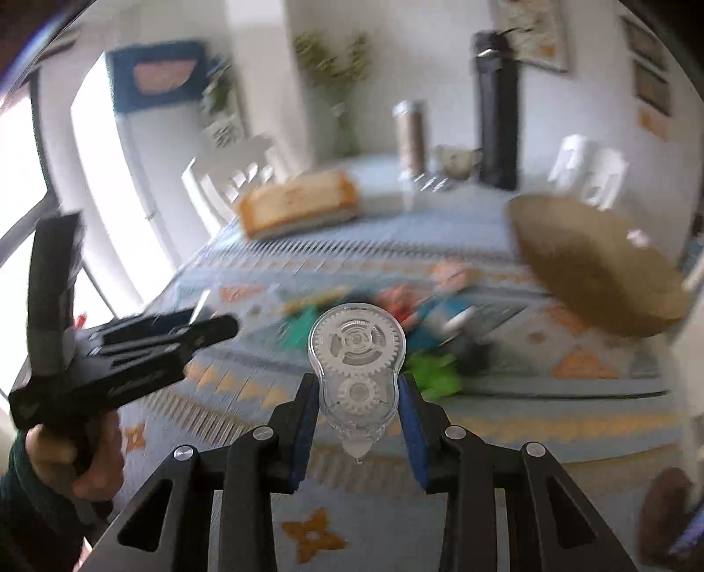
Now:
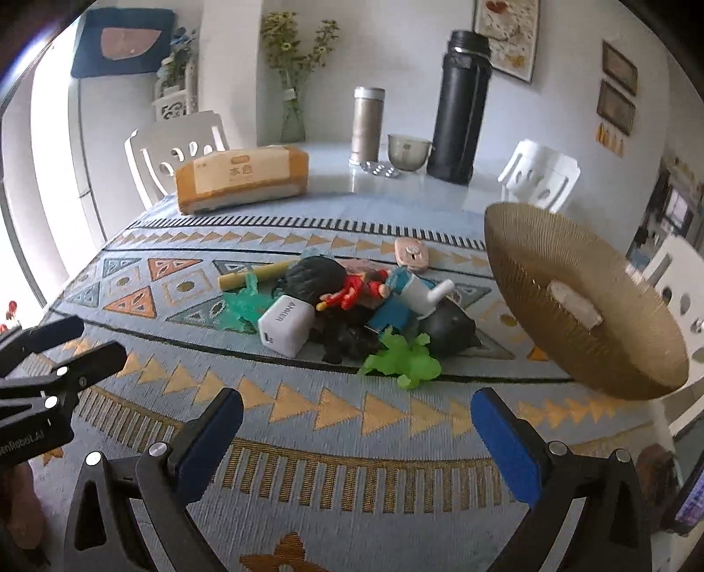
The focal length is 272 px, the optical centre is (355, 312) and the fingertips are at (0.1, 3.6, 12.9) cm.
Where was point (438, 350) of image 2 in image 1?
[460, 370]
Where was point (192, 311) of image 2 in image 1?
[261, 333]
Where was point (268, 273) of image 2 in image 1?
[324, 300]
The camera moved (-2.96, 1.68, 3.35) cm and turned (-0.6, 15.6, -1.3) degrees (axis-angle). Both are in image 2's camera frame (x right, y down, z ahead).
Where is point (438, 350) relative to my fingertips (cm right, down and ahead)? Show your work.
Match in image 1: (460, 370)
Lens distortion: small
Without the rotation = (460, 370) rotated by (0.6, -15.6, 1.3) degrees = (380, 365)
Shift in x = 380 - 438 = -58 px
Pixels from centre = 380 - 355 = 25 px
Depth = (focal length * move right - pixels from centre * move ahead) / shift = (272 * (-2.96) - 25 * 3.35) / (-58) = (-805.12 - 83.75) / (-58) = -888.87 / (-58) = 15.3 cm
Right of the camera ≈ 4.9 cm
Down from the camera ≈ 2.2 cm
Offset = (right, down, depth) - fingertips = (4.9, 2.2, 15.3) - (0.1, 3.6, 12.9) = (4.8, -1.4, 2.4) cm
If I closed now, would that point be between the fingertips? no
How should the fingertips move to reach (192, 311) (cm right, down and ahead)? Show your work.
Match in image 1: (261, 333)
Lens distortion: too large to triangulate
Depth by eye ≈ 19.6 cm
Right of the camera ≈ -13.4 cm
Down from the camera ≈ -0.1 cm
Offset = (right, down, depth) - fingertips = (-13.4, -0.1, 19.6) - (0.1, 3.6, 12.9) = (-13.5, -3.7, 6.7) cm
If I closed now, would that point be between the fingertips? no
